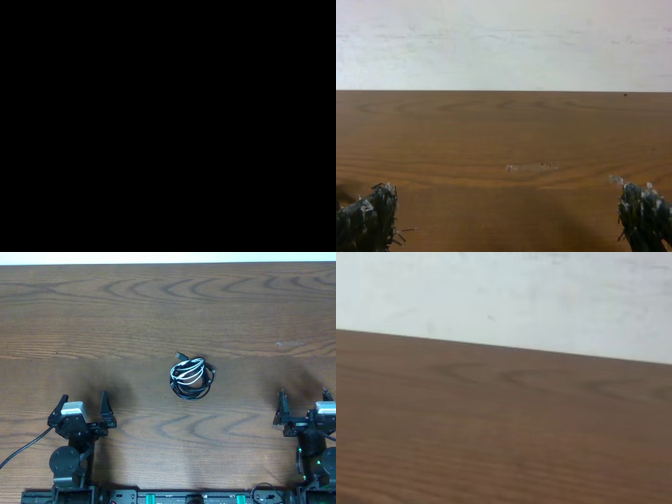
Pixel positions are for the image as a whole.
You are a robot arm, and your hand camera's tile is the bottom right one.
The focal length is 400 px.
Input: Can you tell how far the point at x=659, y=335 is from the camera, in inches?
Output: About 25.0 in.
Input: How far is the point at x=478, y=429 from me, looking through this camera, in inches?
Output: About 16.5 in.
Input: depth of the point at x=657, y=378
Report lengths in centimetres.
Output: About 61.0 cm.
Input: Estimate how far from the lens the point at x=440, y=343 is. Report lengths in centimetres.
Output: About 60.7 cm.
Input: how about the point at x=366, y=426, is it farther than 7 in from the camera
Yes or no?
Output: Yes.
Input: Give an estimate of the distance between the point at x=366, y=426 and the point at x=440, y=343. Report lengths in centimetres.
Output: About 24.1 cm.
